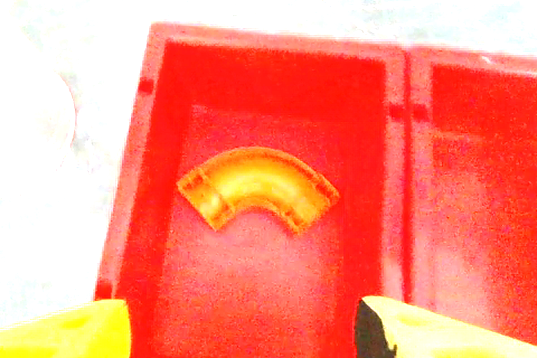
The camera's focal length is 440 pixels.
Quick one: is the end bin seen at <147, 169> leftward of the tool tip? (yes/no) yes
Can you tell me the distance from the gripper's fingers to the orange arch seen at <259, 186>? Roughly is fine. about 157 millimeters
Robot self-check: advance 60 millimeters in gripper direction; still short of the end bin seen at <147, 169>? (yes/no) yes
